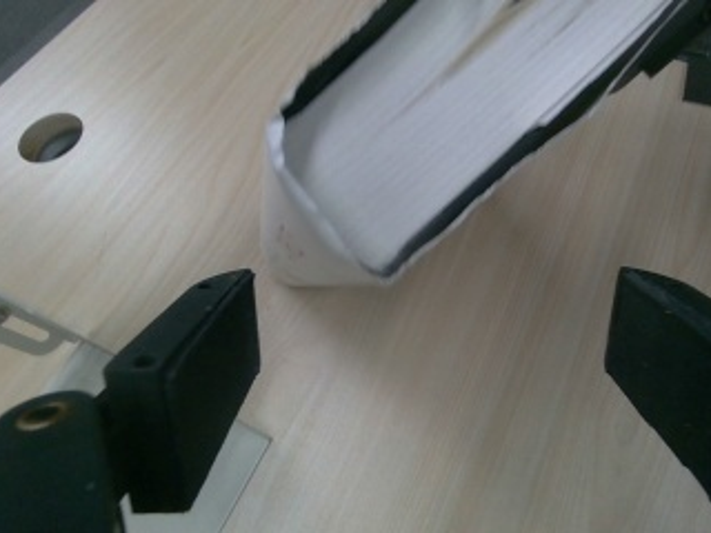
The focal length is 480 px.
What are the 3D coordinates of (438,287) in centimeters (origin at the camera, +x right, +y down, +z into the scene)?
(5.0, 1.3, 28.6)

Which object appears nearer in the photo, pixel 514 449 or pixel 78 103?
pixel 514 449

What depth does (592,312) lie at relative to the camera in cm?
26.7

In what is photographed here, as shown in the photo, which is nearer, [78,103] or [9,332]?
[9,332]

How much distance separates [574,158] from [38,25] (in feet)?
5.400

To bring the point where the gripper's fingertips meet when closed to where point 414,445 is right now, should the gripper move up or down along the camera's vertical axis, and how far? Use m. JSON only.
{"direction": "down", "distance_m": 0.085}

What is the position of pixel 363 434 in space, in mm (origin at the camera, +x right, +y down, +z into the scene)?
(4, 88, 253)

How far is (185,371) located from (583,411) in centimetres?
23.2

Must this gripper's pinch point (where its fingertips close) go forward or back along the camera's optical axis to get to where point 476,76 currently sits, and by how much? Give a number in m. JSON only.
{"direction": "forward", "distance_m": 0.024}

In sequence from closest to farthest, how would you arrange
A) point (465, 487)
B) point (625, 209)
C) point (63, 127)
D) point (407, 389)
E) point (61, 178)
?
point (465, 487), point (407, 389), point (625, 209), point (61, 178), point (63, 127)

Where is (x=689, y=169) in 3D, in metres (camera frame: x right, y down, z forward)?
(0.220, -0.064, 0.301)

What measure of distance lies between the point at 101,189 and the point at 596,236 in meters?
0.339

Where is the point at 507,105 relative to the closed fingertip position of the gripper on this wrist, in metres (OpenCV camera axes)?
(0.026, -0.054, 0.022)

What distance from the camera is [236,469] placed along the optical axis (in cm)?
25.3

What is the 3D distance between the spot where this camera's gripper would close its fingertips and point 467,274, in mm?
182

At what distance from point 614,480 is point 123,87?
0.440 meters

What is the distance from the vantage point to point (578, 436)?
238mm

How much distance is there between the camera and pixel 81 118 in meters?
0.393

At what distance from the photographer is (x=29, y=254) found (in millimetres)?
337

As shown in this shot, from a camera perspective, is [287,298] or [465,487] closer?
[465,487]

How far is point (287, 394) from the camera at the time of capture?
26.8 centimetres

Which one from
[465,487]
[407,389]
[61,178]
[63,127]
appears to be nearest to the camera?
[465,487]

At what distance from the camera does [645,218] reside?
28.9cm

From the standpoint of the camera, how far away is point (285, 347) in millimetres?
282

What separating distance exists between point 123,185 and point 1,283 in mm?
99

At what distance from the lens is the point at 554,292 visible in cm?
27.6

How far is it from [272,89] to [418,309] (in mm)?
217
